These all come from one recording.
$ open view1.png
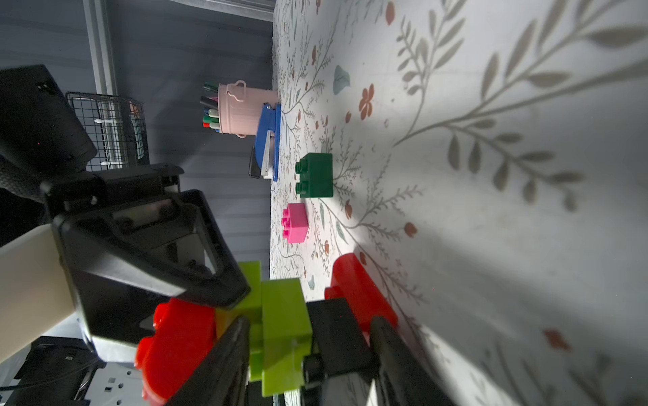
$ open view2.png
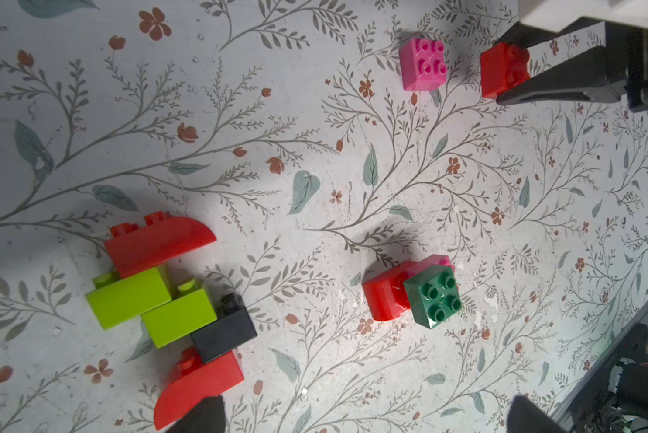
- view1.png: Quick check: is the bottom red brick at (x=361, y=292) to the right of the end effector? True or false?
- true
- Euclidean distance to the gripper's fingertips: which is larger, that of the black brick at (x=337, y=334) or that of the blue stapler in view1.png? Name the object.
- the blue stapler
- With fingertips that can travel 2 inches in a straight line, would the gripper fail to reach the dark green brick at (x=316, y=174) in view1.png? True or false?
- true
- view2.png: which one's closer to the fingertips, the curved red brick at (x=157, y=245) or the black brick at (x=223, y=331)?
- the black brick
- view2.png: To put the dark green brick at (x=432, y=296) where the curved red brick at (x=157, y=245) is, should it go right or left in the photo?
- left
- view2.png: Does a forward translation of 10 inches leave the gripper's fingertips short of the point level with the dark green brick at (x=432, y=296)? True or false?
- false
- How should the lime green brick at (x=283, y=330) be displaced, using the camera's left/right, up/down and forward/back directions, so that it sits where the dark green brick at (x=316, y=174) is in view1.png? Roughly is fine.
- right 1 inch, then up 2 inches, then forward 3 inches
